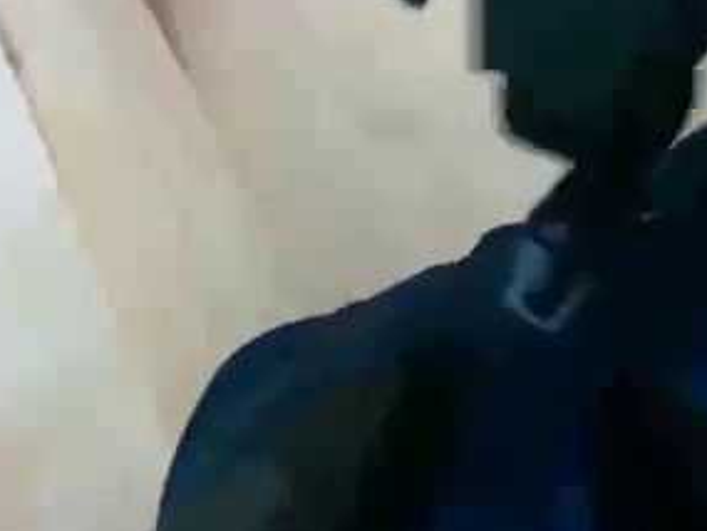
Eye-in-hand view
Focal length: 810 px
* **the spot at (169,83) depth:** 250 mm.
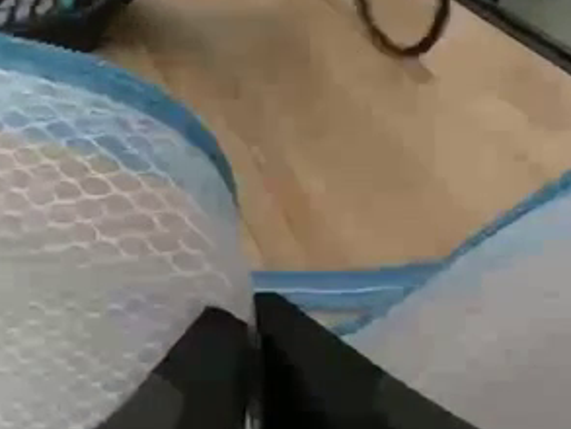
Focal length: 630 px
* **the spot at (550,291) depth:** 236 mm.
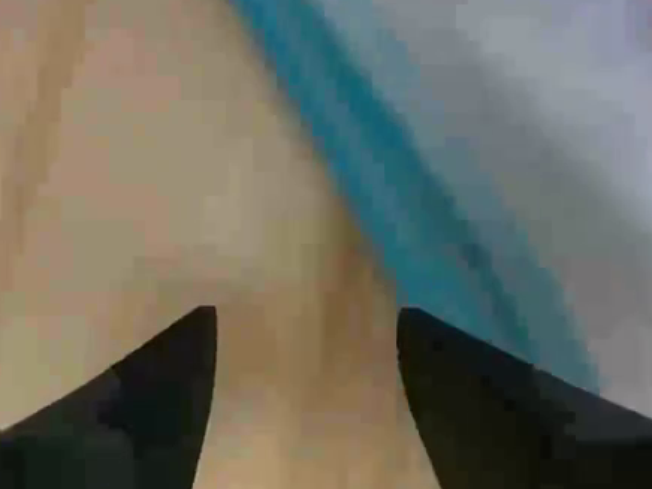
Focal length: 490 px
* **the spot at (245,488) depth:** 140 mm.
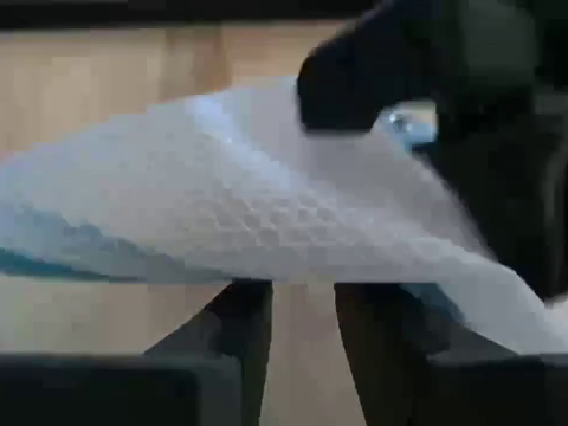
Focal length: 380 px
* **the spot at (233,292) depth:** 80 mm.
